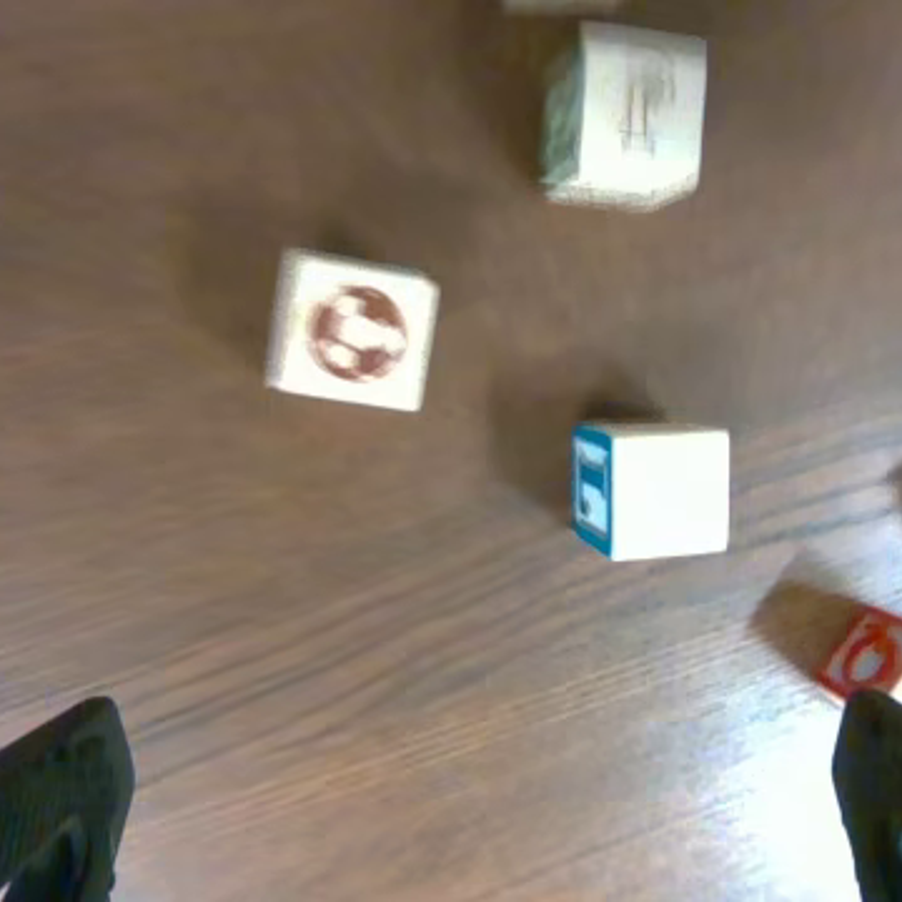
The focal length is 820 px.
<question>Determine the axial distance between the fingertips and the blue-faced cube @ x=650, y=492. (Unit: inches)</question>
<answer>Estimated 4.1 in.</answer>
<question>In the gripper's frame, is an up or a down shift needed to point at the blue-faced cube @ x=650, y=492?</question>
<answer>You'd move down.</answer>
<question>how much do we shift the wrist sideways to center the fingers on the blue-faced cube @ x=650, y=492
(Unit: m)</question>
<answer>Approximately 0.040 m right.</answer>
